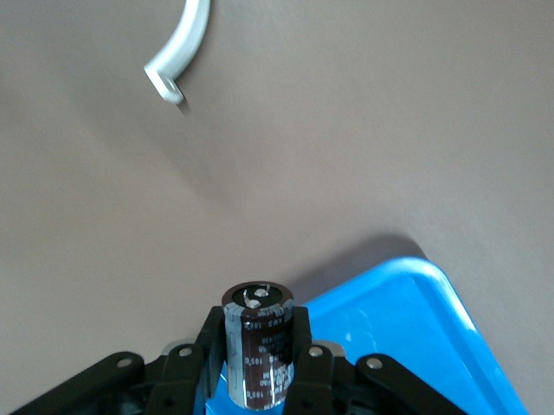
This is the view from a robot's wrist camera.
I'd like to know the distance between point (520, 368) and point (336, 111). (Unit: cm)
Answer:
29.8 centimetres
please estimate depth for point (137, 263)
(Unit: cm)
Answer:
32.3 centimetres
In the actual world, point (137, 263) is how far from point (178, 215) in cm?
Answer:
6.7 centimetres
How far off is point (369, 174) from whoever took this picture in cm?
Answer:
28.1 centimetres
I need to know if point (451, 247) is closer than 20 centimetres to the camera. Write 1 for yes and 0 for no.
Answer:
0
distance from camera to point (71, 77) in cm?
Answer:
28.3 centimetres
If I'm looking through this camera, how far away is point (520, 368) in cm?
Answer:
31.6 centimetres
